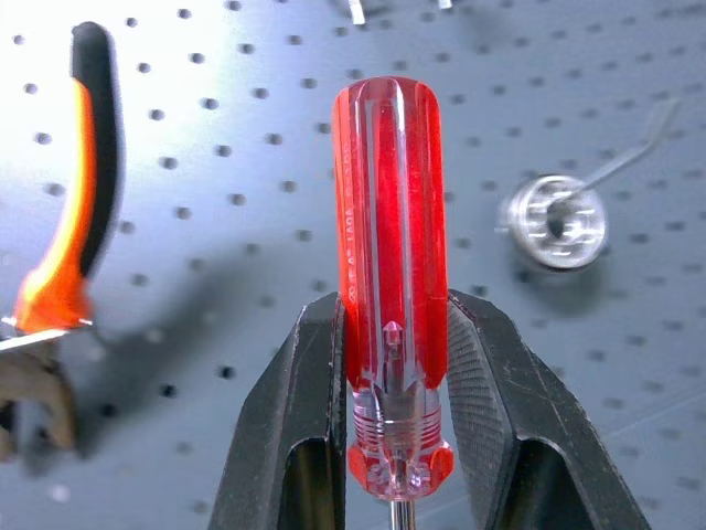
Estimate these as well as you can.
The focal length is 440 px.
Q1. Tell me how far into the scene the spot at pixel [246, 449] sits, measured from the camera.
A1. 6.1 cm.

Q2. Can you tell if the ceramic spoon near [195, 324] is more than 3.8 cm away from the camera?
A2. The camera can't see the ceramic spoon from here.

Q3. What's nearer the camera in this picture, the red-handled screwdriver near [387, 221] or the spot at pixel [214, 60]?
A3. The red-handled screwdriver near [387, 221].

